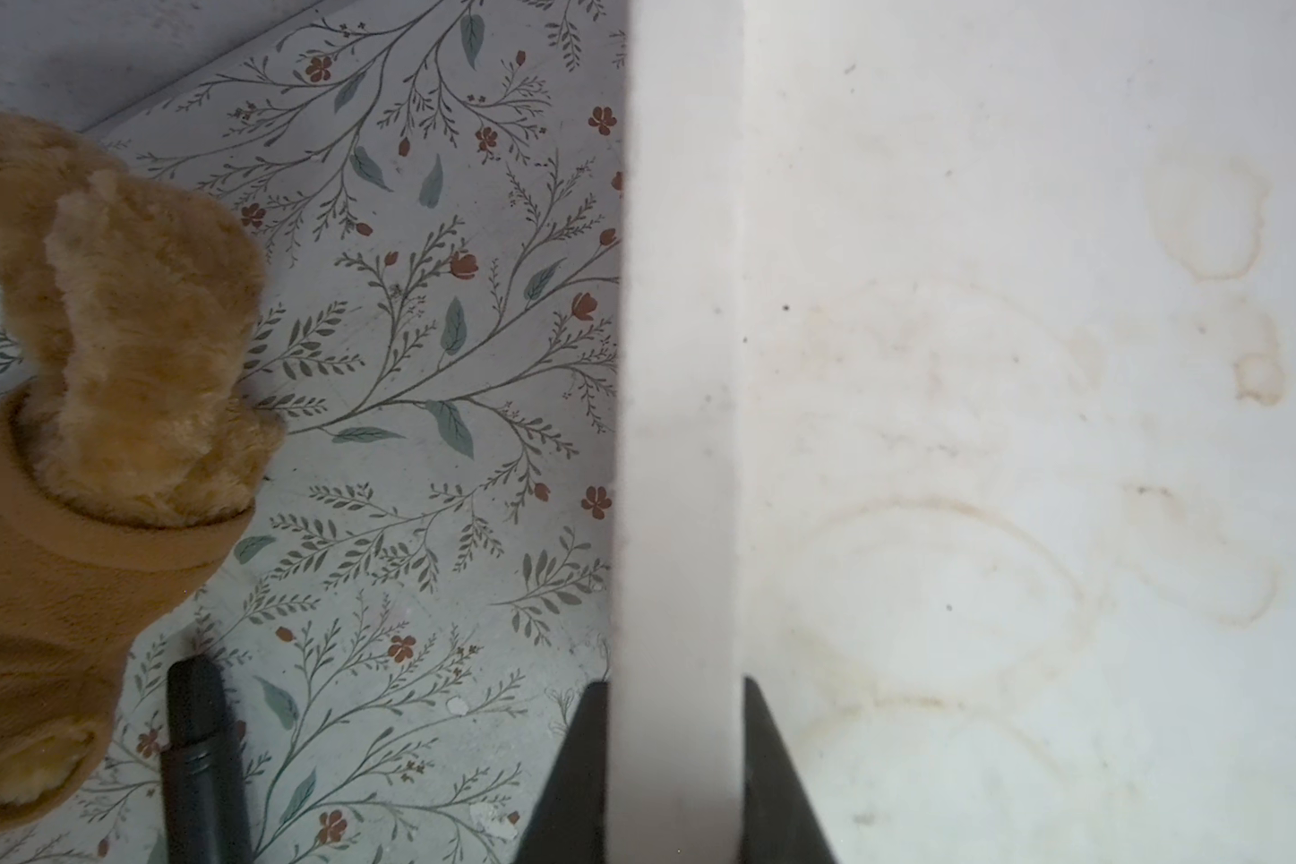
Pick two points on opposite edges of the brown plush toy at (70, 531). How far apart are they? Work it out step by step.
Real span ~ 23.5 cm
Edges: (25, 822), (127, 172)
Apparent span = sqrt((127 - 25)**2 + (822 - 172)**2) = 658 px
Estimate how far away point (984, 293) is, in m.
0.114
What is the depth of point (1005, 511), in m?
0.110
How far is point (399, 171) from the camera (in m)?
0.351
